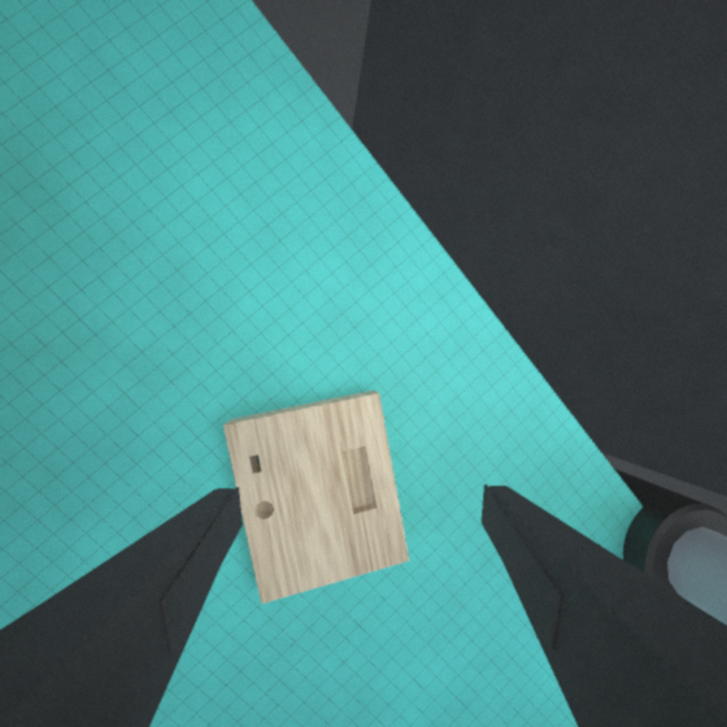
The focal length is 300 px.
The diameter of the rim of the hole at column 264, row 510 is 1.1 cm.
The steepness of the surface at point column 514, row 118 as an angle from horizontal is 90 degrees.
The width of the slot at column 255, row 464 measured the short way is 0.6 cm.
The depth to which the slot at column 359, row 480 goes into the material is 0.7 cm.
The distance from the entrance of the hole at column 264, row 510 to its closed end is 0.8 cm.
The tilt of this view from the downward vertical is 9 degrees.
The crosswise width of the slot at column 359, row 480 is 1.6 cm.
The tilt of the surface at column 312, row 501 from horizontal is 0 degrees.
